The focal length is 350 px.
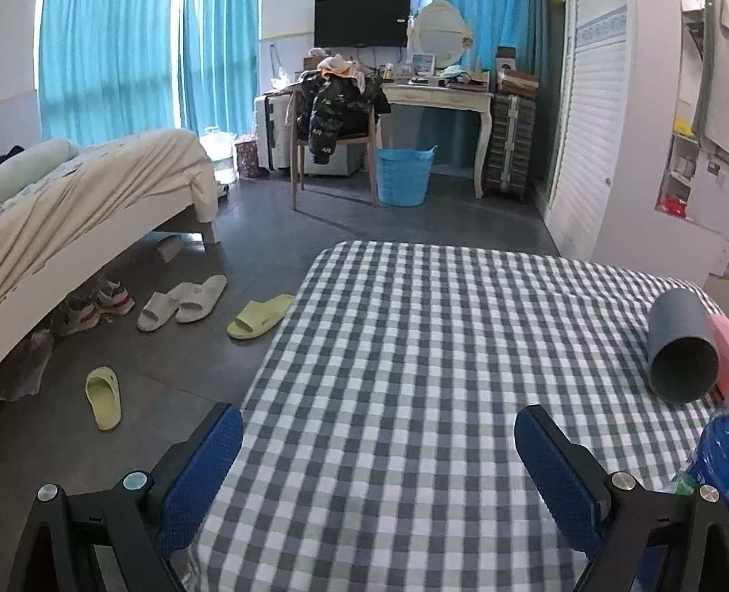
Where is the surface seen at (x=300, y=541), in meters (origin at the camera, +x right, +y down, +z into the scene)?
(-0.036, 0.130, 0.153)

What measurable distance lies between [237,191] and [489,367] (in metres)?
2.479

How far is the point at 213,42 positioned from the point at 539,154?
3.075 metres

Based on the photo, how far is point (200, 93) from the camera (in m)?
2.856

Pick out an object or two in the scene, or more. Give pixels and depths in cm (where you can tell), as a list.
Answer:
- grey cup (680, 347): 22.9 cm
- checked tablecloth (419, 376): 25.6 cm
- desk (442, 100): 194.8 cm
- white wardrobe (597, 89): 106.4 cm
- bed (75, 192)
- blue basket (402, 175): 191.4 cm

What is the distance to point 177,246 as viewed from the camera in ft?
5.182

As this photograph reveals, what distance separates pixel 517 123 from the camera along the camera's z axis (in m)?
1.888

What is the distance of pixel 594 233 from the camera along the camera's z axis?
3.607 ft

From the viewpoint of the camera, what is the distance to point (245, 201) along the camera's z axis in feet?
7.077

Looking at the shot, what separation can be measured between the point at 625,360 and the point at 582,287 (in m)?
0.123

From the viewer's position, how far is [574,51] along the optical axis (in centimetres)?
128.3

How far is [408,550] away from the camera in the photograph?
14.9 cm

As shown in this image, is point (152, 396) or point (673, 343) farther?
point (152, 396)

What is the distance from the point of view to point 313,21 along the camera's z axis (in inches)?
84.58

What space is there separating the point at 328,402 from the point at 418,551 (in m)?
0.118

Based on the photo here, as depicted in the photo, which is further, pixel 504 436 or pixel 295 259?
pixel 295 259

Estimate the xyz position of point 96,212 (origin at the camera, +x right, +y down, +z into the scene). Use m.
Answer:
(-0.911, -0.291, 0.921)

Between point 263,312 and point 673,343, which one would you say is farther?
point 263,312
